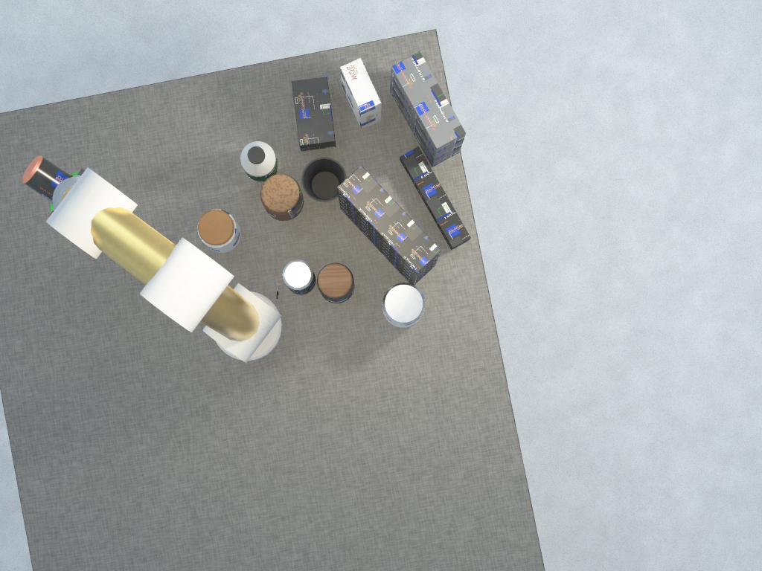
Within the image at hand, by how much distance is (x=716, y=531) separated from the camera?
149.39 inches

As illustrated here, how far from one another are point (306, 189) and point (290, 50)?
92.5cm

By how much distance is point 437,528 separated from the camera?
3049mm

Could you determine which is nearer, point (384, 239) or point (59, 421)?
point (384, 239)

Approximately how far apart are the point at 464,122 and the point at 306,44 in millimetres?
401

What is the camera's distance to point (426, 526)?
304.9 centimetres

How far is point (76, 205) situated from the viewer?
250.7cm

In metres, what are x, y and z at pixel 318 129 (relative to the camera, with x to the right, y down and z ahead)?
(-0.110, -0.277, 3.031)

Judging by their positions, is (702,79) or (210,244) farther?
(702,79)

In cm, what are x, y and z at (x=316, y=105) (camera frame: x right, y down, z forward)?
(-11.4, -32.1, 303.4)

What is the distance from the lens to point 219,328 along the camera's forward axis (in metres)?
2.708

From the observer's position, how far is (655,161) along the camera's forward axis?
385.3 cm

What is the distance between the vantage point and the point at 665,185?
3849 mm

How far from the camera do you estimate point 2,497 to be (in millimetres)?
3796

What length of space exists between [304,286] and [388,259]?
7.88 inches

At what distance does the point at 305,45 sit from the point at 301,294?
971 millimetres

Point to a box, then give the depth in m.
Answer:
(361,93), 2.916 m

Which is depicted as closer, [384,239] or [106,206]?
[106,206]
